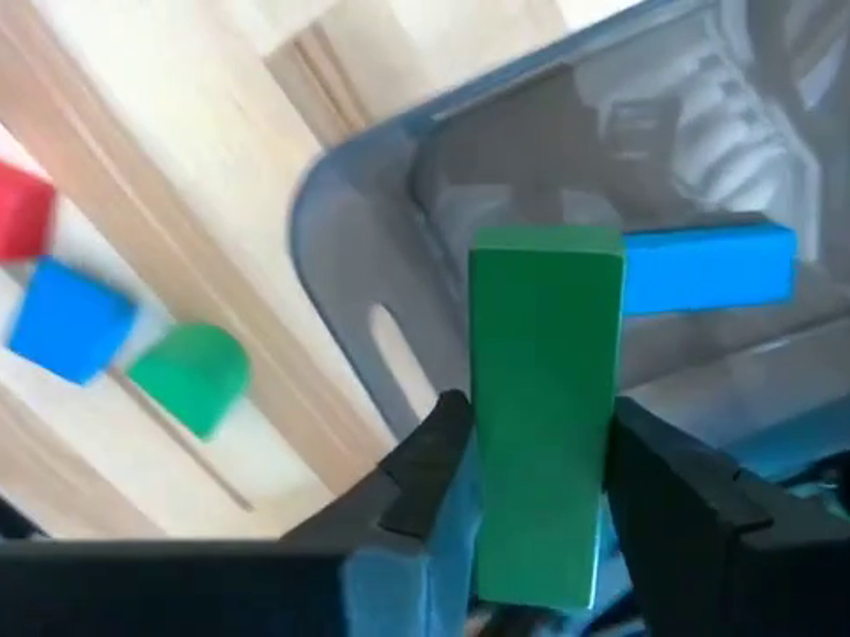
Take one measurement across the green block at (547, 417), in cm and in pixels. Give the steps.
Real size ≈ 2.2 cm
Endpoints: (477, 417), (610, 417)
Apparent size = 610 − 477 = 133 px
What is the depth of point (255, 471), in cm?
25.4
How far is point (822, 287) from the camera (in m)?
0.206
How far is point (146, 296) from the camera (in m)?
0.218
